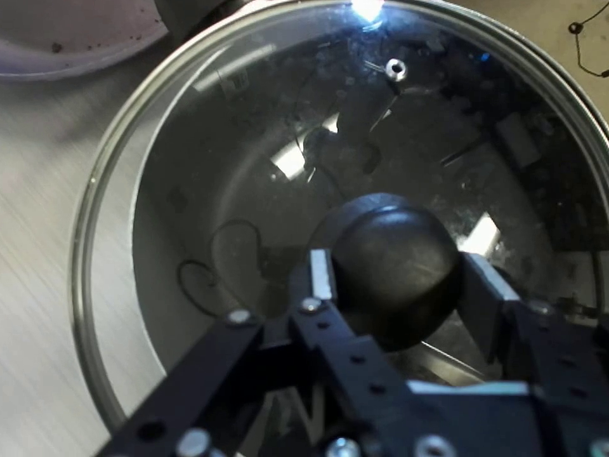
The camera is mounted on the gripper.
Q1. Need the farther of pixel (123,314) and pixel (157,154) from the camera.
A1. pixel (123,314)

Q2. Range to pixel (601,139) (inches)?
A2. 8

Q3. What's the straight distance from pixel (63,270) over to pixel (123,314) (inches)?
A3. 2

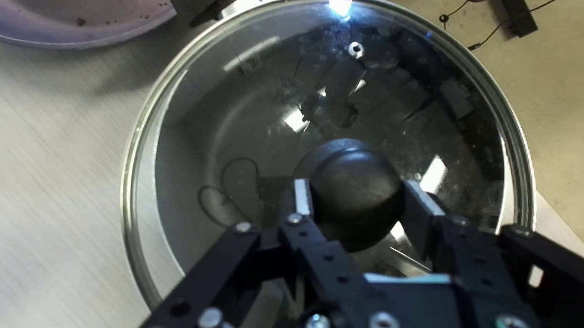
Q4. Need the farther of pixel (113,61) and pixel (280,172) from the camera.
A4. pixel (113,61)

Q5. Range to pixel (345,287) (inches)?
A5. 3

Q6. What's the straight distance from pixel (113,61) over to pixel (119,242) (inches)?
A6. 7

